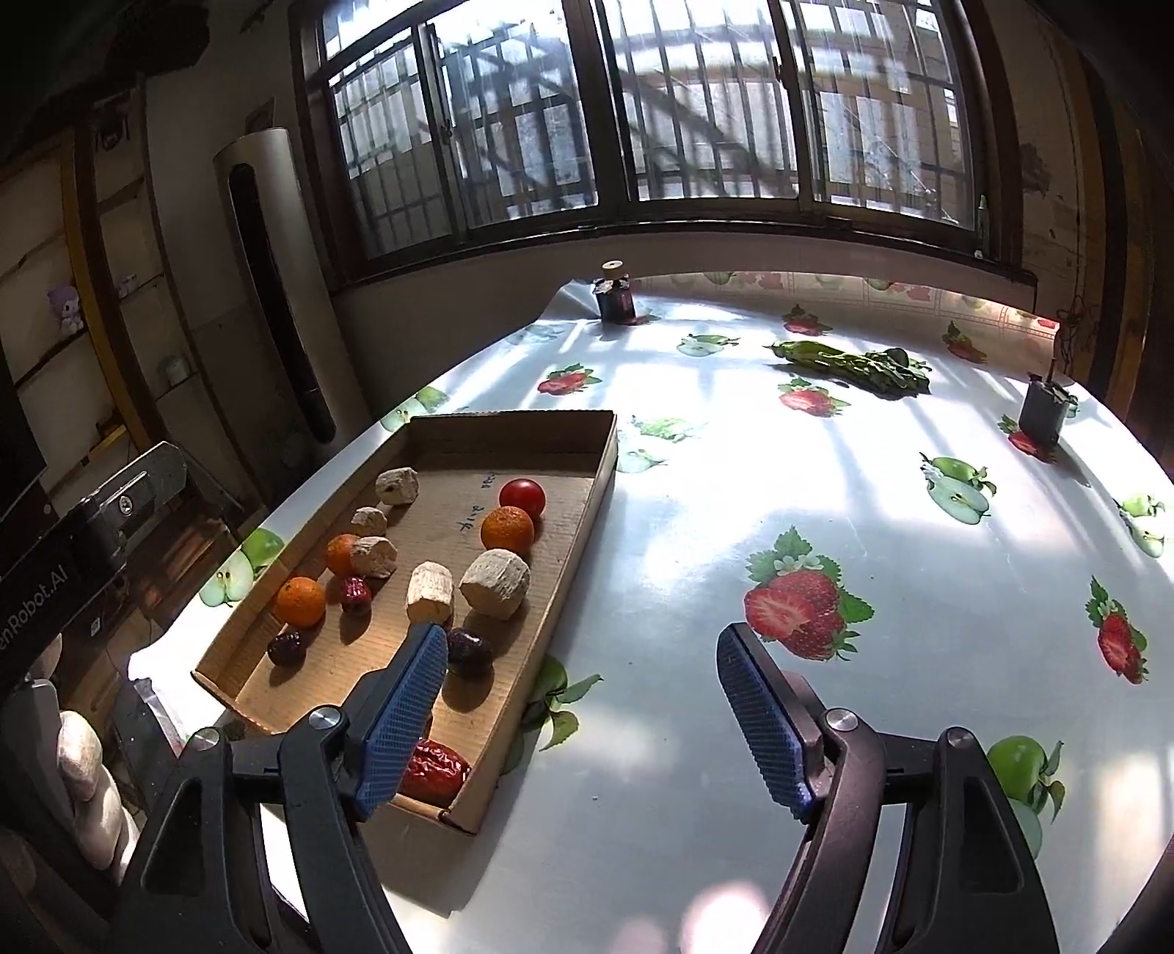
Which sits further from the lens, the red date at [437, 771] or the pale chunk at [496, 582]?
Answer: the pale chunk
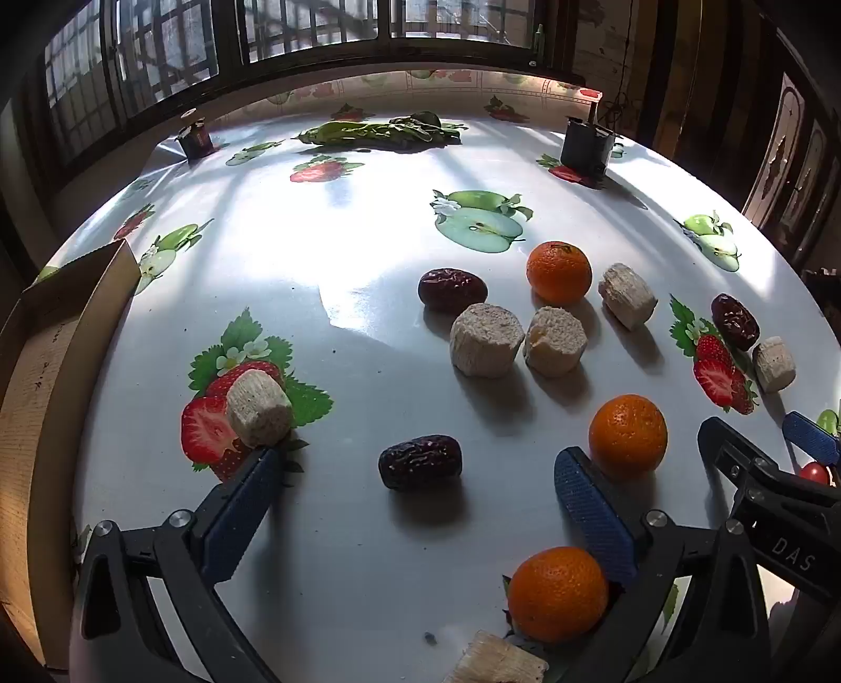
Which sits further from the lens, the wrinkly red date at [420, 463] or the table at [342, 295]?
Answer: the table
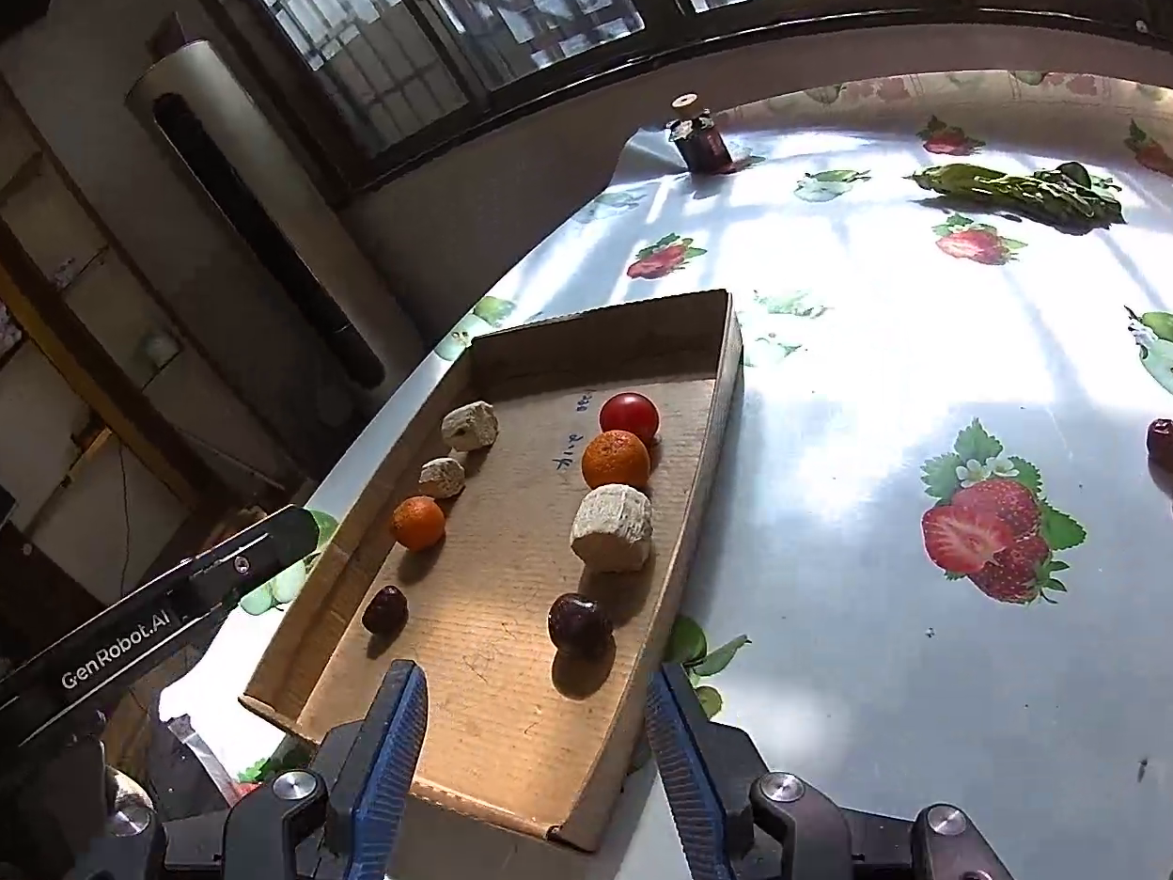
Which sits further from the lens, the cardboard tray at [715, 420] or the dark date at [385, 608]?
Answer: the dark date
